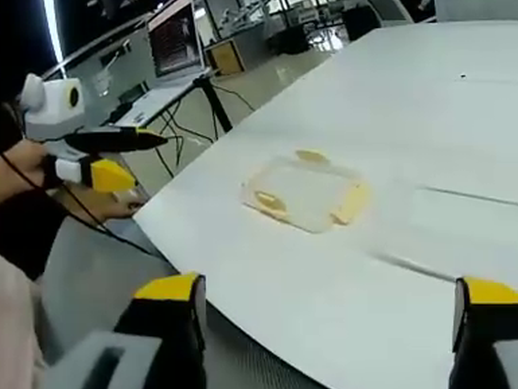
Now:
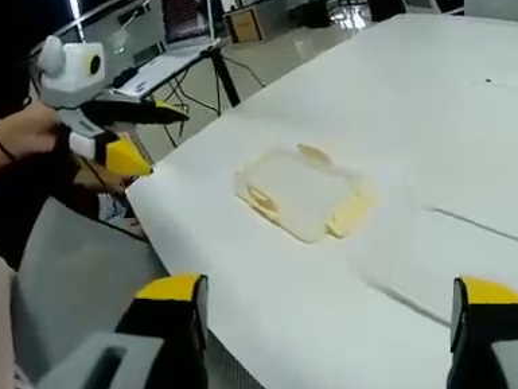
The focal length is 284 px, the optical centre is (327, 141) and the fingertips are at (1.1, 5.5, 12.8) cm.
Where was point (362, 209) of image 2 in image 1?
[363, 197]
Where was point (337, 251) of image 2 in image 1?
[344, 236]
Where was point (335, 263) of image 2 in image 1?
[343, 246]
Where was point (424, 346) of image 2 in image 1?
[432, 305]
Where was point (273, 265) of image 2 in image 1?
[286, 257]
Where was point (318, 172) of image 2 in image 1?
[318, 173]
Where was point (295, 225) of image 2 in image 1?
[303, 220]
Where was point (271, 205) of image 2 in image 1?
[279, 205]
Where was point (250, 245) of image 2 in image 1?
[262, 243]
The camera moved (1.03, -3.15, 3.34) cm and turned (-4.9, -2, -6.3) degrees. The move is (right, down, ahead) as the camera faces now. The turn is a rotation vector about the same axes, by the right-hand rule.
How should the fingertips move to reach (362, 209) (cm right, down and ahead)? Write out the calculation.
Match in image 1: (363, 197)
Lens distortion: small
With the camera's turn undone = (363, 197) rotated by (4.9, 2, 6.3) degrees = (368, 176)
Disparity in y = 176 - 209 = -33 px
Pixels from centre = 176 - 141 = 35 px
Depth = (focal length * move down - pixels from centre * move ahead) / disparity = (284 * (-3.15) - 35 * 3.34) / (-33) = (-894.6 - 116.9) / (-33) = -1011.5 / (-33) = 30.7 cm
Right of the camera = (x - centre x) * depth / focal length = (362 - 327) * 30.7 / 284 = 3.8 cm
Down from the camera = (y - centre y) * depth / focal length = (209 - 141) * 30.7 / 284 = 7.4 cm
Offset = (right, down, depth) - fingertips = (3.8, 7.4, 30.7) - (1.1, 5.5, 12.8) = (2.7, 1.9, 17.9) cm
Between the fingers? no
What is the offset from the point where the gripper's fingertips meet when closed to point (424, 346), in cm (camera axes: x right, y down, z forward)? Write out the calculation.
Match in image 1: (432, 305)
Lens distortion: too large to triangulate
Depth ≈ 17.4 cm
Right of the camera ≈ 7.8 cm
Down from the camera ≈ 16.4 cm
Offset = (right, down, depth) - fingertips = (7.8, 16.4, 17.4) - (1.1, 5.5, 12.8) = (6.7, 10.9, 4.6) cm
Between the fingers? no
